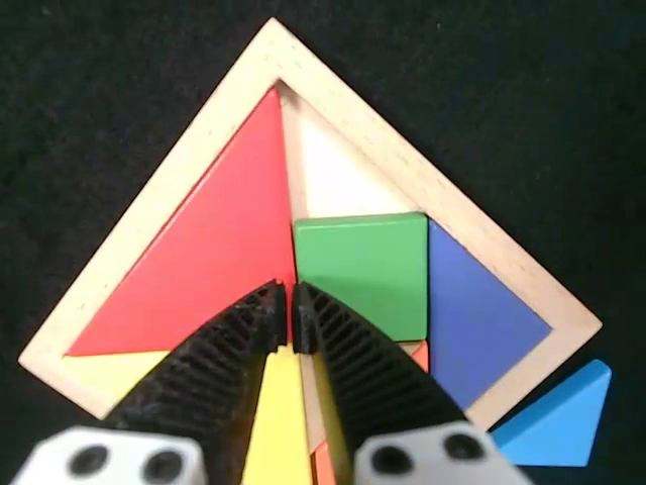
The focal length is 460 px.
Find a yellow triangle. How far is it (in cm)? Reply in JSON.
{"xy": [106, 373], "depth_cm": 13.9}
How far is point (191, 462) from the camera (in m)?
0.073
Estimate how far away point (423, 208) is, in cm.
12.8
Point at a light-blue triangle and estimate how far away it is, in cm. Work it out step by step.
Pixel: (560, 418)
Edges: (545, 394), (589, 457)
Apparent size = sqrt((589 - 545)^2 + (457 - 394)^2) = 77 px
True size: about 2.4 cm
Distance = focal length * true size / apparent size = 460 * 2.4 / 77 = 14.3 cm
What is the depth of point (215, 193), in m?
0.125
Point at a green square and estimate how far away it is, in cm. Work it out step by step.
Pixel: (358, 274)
Edges: (298, 277), (427, 277)
Apparent size = 427 - 298 = 129 px
True size: about 3.6 cm
Distance = focal length * true size / apparent size = 460 * 3.6 / 129 = 12.8 cm
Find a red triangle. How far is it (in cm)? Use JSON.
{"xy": [203, 254], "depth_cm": 12.9}
